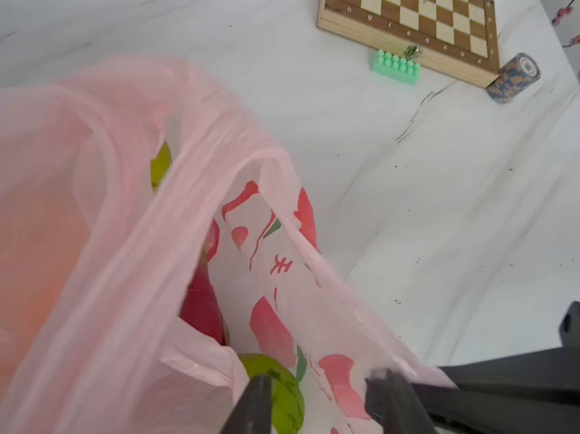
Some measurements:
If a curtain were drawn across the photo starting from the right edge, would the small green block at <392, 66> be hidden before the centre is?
yes
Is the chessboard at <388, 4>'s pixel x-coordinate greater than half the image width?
yes
